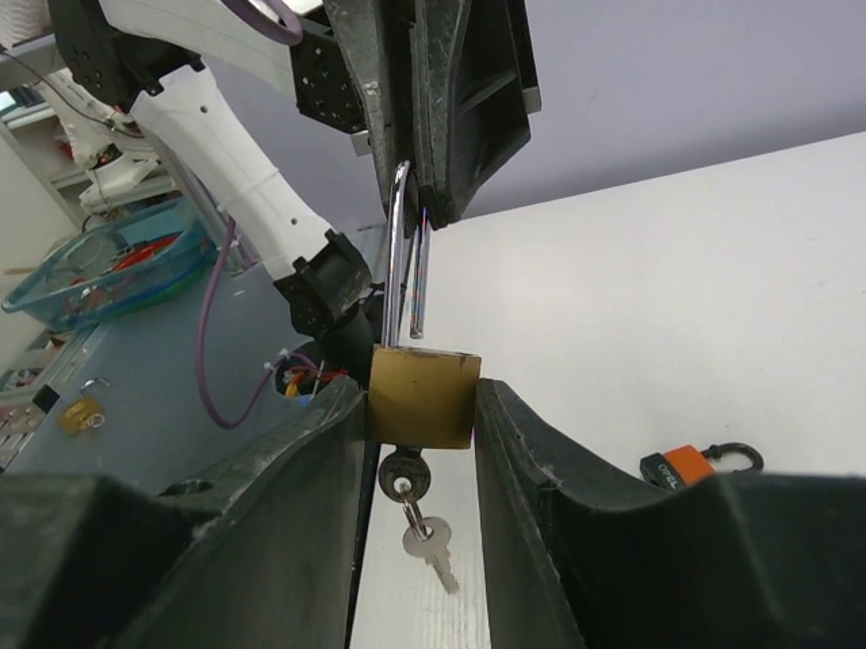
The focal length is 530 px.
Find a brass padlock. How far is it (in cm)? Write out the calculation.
Location: (422, 388)
Edge pixels: (417, 446), (428, 350)
Span in the image = sqrt((428 - 417)**2 + (446 - 350)**2) = 97 px
True span ~ 2.6 cm
Distance = focal length * true span / span in the image = 530 * 2.6 / 97 = 14.2 cm
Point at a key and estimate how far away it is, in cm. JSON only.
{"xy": [430, 548], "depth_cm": 16.3}
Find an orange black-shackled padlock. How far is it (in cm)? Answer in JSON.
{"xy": [674, 469], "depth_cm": 38.6}
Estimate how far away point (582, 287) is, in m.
0.600
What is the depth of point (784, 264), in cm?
53.6
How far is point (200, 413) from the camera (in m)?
0.630
